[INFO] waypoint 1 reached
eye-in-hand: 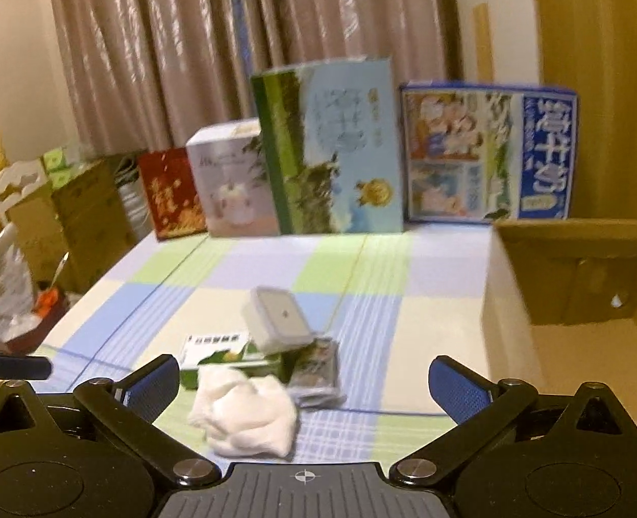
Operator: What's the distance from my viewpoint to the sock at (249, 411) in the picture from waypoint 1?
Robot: about 30.4 centimeters
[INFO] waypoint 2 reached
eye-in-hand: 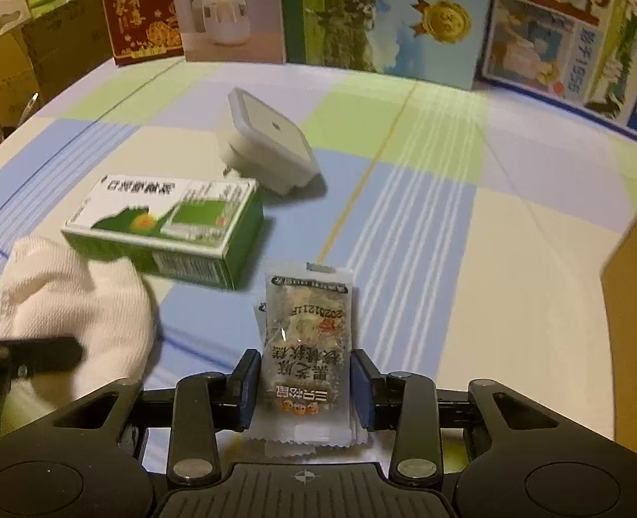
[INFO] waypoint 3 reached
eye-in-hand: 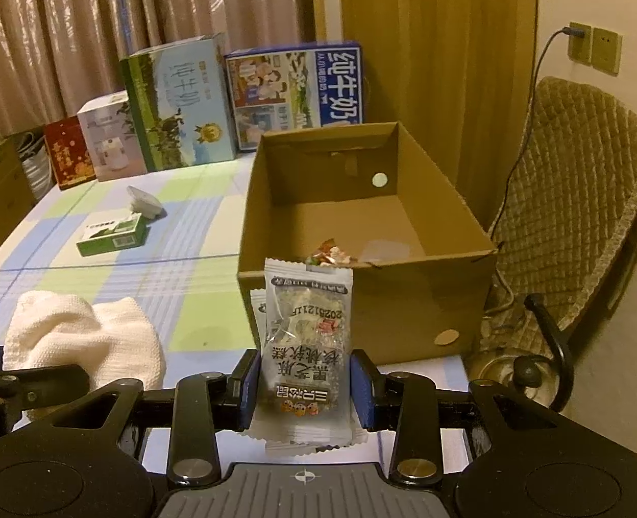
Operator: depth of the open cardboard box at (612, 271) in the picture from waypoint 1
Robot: about 31.7 centimeters
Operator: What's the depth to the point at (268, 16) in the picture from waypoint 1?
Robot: about 121.7 centimeters
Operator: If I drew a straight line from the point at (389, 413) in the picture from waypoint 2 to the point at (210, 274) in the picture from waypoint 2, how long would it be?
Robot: about 12.5 centimeters
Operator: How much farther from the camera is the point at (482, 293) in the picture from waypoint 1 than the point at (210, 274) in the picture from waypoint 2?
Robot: 25.2 centimeters
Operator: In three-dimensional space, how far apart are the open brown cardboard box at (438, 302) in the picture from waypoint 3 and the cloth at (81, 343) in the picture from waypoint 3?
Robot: about 26.8 centimeters
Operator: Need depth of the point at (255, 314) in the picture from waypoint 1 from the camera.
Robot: about 33.9 centimeters
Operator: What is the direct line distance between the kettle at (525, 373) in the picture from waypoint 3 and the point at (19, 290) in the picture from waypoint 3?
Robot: about 78.6 centimeters
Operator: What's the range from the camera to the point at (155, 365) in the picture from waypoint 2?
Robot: about 16.9 centimeters
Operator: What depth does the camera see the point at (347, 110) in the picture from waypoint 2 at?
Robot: about 31.1 centimeters
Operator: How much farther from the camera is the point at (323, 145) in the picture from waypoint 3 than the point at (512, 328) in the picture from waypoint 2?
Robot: 37.8 centimeters
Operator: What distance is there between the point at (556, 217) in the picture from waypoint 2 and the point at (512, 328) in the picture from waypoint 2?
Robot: about 10.4 centimeters
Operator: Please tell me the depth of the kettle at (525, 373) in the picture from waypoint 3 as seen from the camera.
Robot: about 44.8 centimeters
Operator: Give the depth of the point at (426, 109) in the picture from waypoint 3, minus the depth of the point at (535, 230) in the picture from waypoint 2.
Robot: 63.0 centimeters
